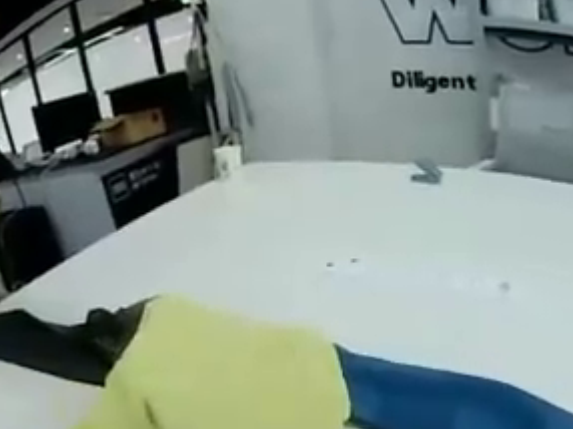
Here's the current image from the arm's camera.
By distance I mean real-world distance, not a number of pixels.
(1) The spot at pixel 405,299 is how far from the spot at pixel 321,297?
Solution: 9.8 centimeters
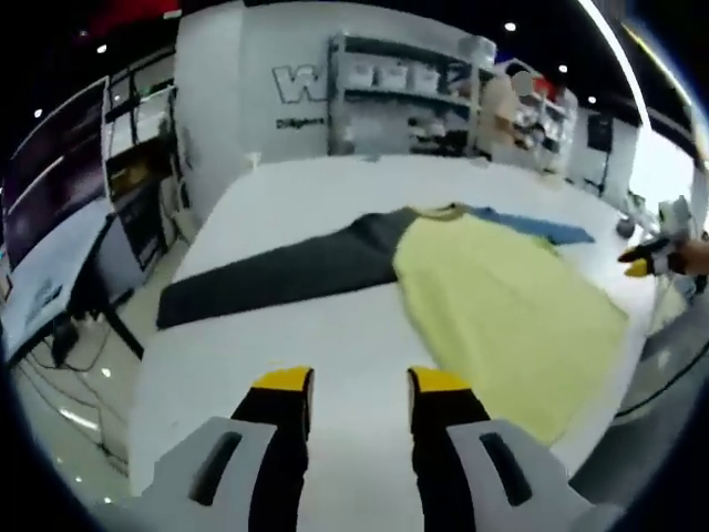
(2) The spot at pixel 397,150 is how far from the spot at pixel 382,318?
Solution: 189.6 centimeters
